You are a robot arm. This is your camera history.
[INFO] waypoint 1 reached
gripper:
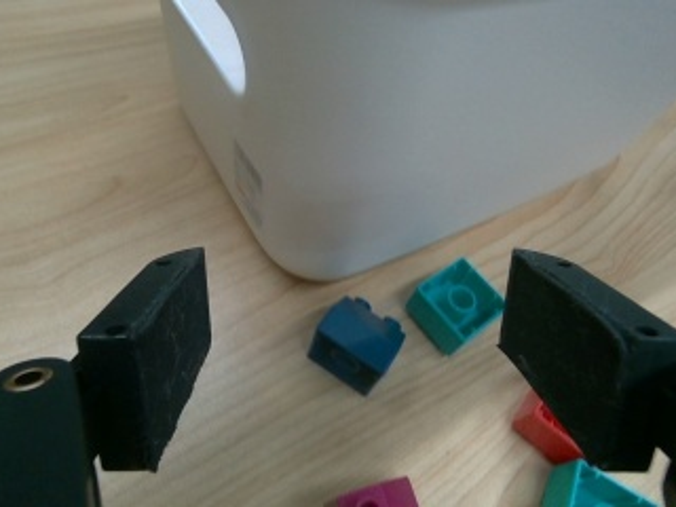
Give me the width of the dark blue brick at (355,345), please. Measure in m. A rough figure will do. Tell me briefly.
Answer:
The dark blue brick at (355,345) is approximately 0.03m in width.
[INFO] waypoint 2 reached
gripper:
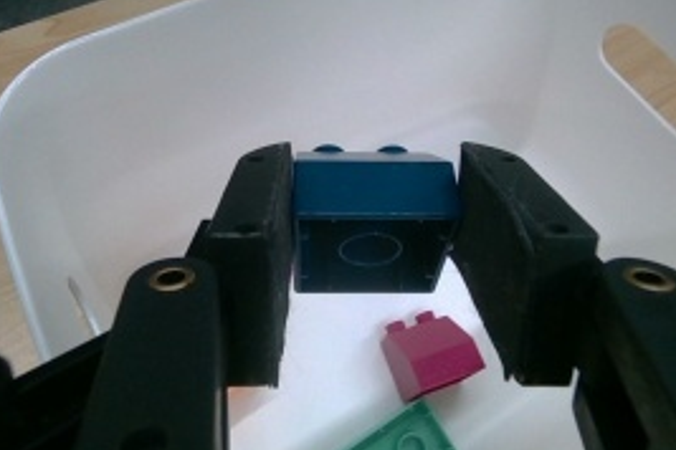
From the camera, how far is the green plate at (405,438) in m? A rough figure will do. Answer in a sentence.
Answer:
Looking through the camera, the green plate at (405,438) is about 0.23m away.
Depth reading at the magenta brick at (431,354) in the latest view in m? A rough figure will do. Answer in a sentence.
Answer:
The magenta brick at (431,354) in the latest view is at a depth of 0.24m.
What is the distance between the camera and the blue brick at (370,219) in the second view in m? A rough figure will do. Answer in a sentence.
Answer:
From where the picture was taken, the blue brick at (370,219) in the second view is about 0.10m away.
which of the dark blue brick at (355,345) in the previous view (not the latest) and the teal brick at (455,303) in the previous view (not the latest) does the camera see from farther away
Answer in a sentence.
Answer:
From the camera's viewpoint, the farther of the dark blue brick at (355,345) in the previous view (not the latest) and the teal brick at (455,303) in the previous view (not the latest) is the teal brick.
